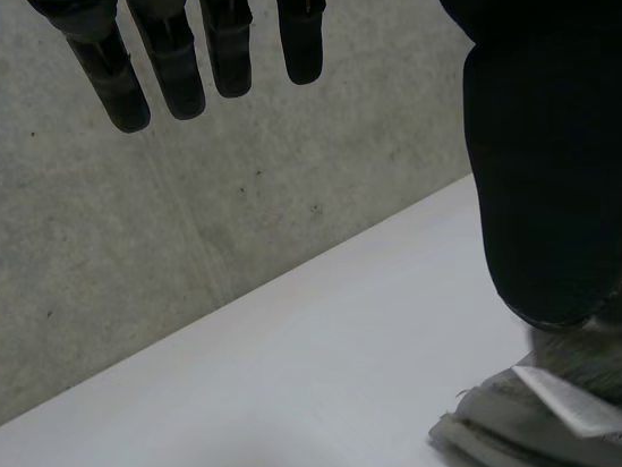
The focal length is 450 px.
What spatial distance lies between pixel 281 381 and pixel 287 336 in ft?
0.290

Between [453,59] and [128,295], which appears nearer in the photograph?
[128,295]

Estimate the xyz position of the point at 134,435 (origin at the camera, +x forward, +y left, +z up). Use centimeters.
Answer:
(41.1, 16.3, -18.7)

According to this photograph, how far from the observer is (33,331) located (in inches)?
21.89

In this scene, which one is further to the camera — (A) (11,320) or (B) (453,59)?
(B) (453,59)

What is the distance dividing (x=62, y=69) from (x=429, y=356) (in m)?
0.560

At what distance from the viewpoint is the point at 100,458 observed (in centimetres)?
39.1

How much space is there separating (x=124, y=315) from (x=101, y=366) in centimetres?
7.1

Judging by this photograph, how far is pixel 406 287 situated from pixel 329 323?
102mm

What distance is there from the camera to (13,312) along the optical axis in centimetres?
54.5

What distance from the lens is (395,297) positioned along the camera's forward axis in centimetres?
51.1

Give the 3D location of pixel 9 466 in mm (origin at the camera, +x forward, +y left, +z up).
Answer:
(433, 293, -227)

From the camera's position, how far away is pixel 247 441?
0.353 meters

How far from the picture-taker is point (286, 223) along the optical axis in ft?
2.413

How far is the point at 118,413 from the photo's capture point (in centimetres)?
46.2

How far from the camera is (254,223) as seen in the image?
2.320ft

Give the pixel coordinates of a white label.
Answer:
(576, 396)

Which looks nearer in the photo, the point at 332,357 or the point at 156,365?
the point at 332,357
